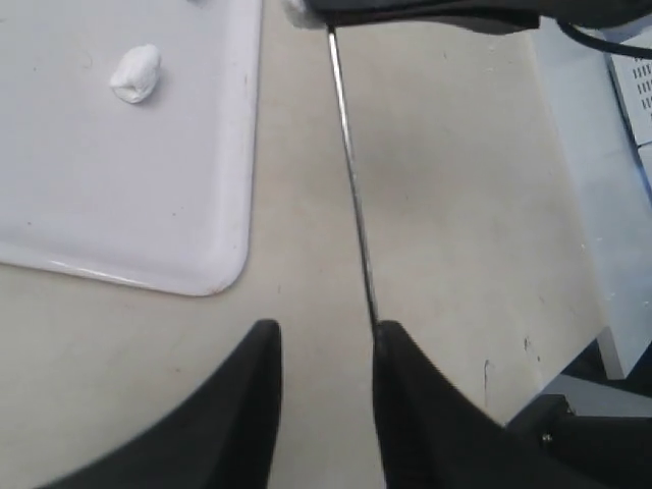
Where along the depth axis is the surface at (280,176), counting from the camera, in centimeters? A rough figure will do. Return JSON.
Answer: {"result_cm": 32}
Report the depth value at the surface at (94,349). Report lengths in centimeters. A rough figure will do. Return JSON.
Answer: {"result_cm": 21}
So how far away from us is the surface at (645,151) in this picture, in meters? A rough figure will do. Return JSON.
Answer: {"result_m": 1.35}
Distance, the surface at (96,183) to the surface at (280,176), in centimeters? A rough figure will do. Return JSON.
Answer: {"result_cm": 12}
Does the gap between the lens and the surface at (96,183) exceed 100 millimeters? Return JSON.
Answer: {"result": true}
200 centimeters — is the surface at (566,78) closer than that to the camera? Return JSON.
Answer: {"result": true}
